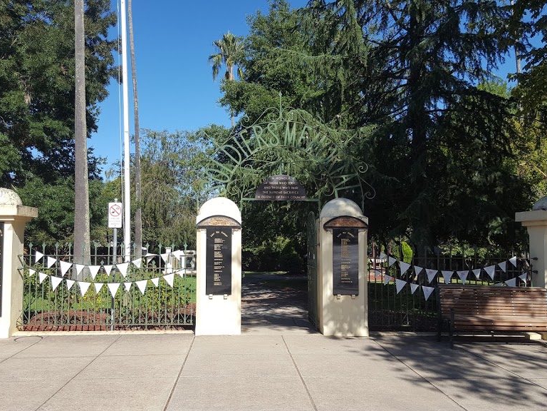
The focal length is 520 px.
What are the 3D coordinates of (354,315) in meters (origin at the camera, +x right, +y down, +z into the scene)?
(1.53, 2.09, 9.99)

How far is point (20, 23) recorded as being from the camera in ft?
77.0

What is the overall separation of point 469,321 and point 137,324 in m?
6.13

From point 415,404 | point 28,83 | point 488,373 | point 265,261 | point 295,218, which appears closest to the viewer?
point 415,404

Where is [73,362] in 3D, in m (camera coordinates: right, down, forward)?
(-3.02, 2.36, 7.70)

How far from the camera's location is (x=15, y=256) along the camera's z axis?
9632mm

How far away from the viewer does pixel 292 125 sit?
14265 mm

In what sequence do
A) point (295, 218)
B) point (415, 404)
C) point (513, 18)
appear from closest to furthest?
point (415, 404), point (513, 18), point (295, 218)

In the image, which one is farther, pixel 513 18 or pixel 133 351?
pixel 513 18

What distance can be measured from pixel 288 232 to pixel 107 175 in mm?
24210

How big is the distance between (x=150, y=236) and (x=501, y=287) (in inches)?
865

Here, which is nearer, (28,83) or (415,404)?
(415,404)

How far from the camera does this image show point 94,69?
1060 inches

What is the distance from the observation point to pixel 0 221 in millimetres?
9511

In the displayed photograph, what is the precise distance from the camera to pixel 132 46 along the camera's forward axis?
25390mm

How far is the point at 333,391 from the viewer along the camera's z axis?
6477 millimetres

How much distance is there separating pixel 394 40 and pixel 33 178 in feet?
56.9

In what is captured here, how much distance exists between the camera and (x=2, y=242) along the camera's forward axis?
31.3 feet

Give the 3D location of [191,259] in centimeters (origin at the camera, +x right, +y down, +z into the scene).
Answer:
(-169, 111, 1069)

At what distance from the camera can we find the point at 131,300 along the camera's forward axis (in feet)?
34.4

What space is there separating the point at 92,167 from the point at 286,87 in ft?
39.6

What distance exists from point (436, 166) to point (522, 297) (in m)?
5.47
